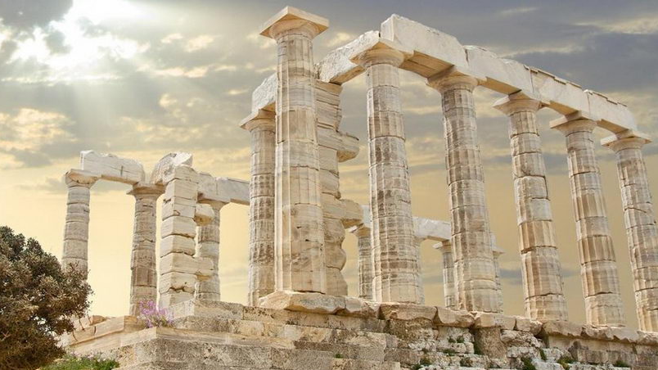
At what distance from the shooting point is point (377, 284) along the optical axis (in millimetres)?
18681

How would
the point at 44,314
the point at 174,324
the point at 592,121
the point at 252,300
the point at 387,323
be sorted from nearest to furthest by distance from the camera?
the point at 44,314 < the point at 174,324 < the point at 387,323 < the point at 252,300 < the point at 592,121

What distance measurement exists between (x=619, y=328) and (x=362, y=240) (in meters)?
12.7

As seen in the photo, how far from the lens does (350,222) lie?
20.1 m

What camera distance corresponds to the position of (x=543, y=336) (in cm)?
2036

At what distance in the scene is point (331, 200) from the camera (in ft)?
64.7

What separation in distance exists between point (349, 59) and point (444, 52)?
2.75 metres

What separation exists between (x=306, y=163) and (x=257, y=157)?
15.3 feet

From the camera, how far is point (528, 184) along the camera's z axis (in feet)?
76.4

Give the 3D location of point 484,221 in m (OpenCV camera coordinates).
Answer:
(4.03, 0.94, 20.93)

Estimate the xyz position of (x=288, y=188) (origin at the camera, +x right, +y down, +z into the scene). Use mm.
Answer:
(-917, 82, 17795)

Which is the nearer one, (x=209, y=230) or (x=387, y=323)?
(x=387, y=323)

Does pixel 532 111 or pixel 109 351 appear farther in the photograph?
pixel 532 111

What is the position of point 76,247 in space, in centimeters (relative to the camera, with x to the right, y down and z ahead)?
(-869, 216, 2671)

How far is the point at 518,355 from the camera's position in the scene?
19180mm

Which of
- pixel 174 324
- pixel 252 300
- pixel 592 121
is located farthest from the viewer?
pixel 592 121

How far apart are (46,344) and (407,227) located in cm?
948

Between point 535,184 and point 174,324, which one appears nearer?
point 174,324

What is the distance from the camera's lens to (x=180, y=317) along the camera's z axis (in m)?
14.5

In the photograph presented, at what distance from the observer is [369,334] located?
1662cm

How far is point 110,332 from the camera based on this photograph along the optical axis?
15.7 m

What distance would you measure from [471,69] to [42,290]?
45.6ft

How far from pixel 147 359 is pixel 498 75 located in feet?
46.2
